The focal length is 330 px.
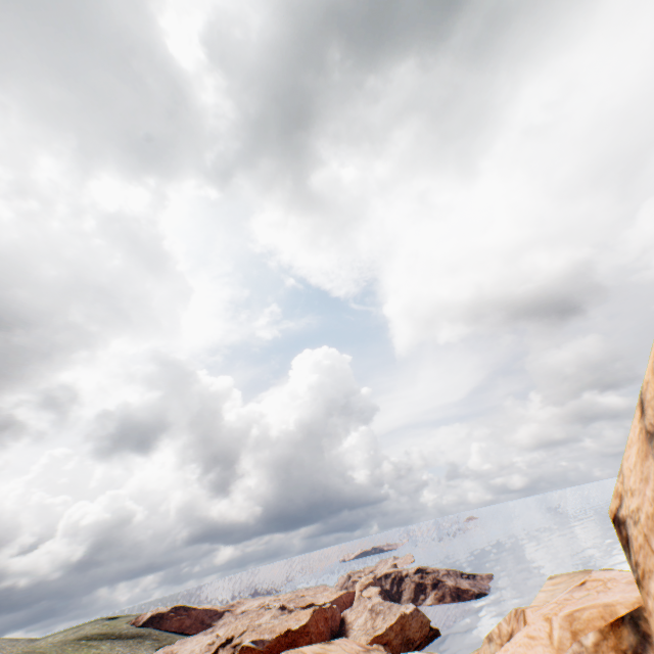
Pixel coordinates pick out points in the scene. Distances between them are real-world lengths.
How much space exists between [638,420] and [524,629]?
7.50 m

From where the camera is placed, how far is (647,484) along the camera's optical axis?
176 inches

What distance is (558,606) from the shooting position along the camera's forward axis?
8758mm

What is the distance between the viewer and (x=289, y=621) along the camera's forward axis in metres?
78.6

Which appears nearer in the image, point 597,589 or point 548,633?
point 548,633

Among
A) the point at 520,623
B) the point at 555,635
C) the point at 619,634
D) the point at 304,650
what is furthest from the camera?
the point at 304,650

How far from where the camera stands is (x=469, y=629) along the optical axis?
7850cm

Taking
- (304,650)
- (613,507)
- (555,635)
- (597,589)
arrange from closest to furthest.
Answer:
(613,507) < (555,635) < (597,589) < (304,650)

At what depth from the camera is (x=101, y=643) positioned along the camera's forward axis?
261ft

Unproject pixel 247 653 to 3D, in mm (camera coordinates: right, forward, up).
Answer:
(-15909, 65688, -65585)

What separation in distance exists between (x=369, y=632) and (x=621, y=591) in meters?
93.6

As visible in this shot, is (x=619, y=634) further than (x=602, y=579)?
No

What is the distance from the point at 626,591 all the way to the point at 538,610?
268cm

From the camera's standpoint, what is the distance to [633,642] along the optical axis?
13.6ft

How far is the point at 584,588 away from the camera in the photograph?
361 inches

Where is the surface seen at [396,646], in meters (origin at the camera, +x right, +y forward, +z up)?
(15.45, 72.19, -70.50)

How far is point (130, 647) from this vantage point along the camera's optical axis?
78.2 metres

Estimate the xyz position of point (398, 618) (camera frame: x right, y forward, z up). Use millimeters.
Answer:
(16303, 75062, -66970)

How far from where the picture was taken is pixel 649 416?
461 cm

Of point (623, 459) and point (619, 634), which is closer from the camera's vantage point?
point (619, 634)

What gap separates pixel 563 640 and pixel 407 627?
92.1 m

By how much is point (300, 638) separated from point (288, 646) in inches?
117

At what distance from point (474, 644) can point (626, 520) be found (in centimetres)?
9731
